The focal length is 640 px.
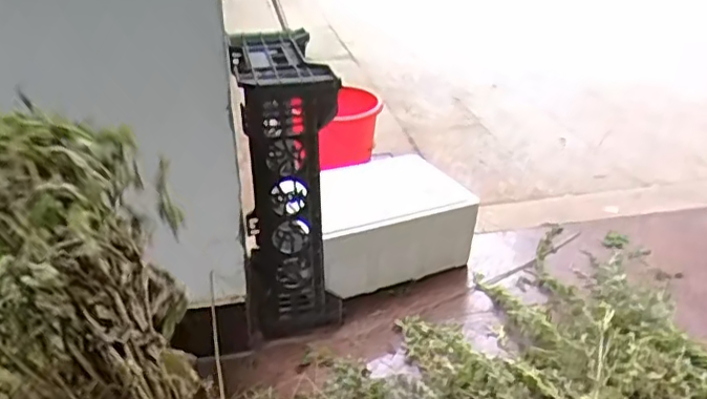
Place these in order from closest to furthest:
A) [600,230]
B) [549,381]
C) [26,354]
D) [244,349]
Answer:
1. [26,354]
2. [549,381]
3. [244,349]
4. [600,230]

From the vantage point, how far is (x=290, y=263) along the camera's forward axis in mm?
1163

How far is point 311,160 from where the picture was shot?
107.2 cm

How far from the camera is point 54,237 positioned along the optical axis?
39.8 centimetres

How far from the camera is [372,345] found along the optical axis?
121.4 centimetres

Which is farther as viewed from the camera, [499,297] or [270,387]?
[499,297]

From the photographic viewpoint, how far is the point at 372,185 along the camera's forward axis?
1.315 metres

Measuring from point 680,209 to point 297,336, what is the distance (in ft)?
3.551

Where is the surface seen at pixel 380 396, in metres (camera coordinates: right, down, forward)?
(0.044, 0.325, 1.051)

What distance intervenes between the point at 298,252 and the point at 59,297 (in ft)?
2.565

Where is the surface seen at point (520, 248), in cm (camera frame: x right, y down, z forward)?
(38.5, 11.2, 146.3)

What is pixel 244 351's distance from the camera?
119.1cm

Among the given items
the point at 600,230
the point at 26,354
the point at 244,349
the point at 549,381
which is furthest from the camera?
the point at 600,230

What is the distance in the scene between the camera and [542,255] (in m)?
1.434

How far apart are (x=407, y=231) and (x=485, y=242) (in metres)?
0.264

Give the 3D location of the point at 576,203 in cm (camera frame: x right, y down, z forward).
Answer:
(62.1, 1.0, 177.1)

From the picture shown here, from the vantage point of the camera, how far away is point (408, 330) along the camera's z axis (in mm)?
1219

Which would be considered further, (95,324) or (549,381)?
(549,381)

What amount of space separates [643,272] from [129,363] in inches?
49.71

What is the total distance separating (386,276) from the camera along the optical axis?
52.92 inches

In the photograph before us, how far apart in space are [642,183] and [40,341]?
1.843 metres

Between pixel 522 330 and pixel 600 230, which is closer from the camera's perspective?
pixel 522 330

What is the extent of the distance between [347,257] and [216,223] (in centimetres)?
33.3
